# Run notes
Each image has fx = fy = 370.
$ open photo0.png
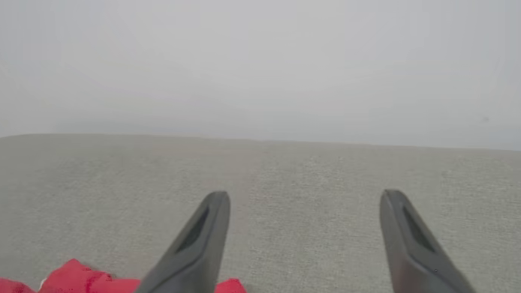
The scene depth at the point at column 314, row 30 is five hundred forty-four millimetres.
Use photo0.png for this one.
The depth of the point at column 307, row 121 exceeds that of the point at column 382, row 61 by one hundred two millimetres.
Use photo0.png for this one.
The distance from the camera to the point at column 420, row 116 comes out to five hundred sixty-nine millimetres.
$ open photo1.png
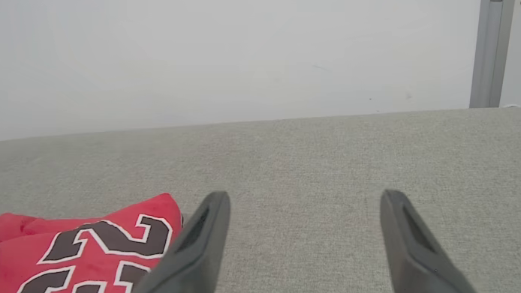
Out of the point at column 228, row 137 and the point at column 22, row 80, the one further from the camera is the point at column 22, row 80.
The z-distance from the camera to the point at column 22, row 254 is two hundred fifty-nine millimetres.
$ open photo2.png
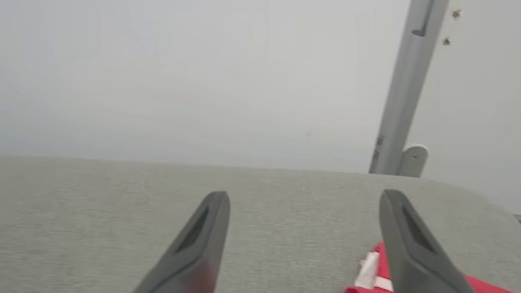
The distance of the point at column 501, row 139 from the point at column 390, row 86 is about two hundred sixty millimetres.
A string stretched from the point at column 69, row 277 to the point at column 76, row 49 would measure two hundred ninety-seven millimetres.
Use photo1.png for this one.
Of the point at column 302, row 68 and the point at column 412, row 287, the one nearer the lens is the point at column 412, row 287.
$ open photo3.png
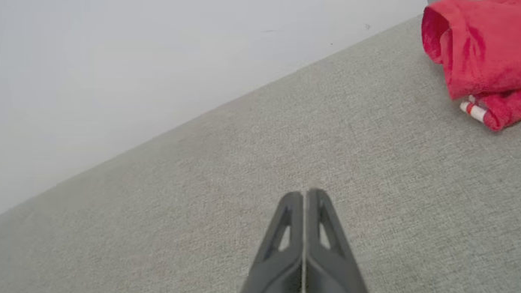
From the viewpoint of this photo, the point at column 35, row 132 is seven hundred four millimetres away.
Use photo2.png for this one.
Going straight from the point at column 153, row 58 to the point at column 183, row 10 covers seventy-six millimetres.
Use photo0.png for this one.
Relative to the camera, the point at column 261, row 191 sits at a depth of four hundred ten millimetres.
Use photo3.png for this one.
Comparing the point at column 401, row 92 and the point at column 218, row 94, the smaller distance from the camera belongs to the point at column 401, row 92.
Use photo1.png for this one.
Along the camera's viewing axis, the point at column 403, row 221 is eighty-nine millimetres out.
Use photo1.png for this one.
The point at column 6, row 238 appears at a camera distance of three hundred nineteen millimetres.
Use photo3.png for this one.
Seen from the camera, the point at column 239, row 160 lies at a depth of three hundred twenty-nine millimetres.
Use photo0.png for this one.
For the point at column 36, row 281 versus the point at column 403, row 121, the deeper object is the point at column 403, row 121.
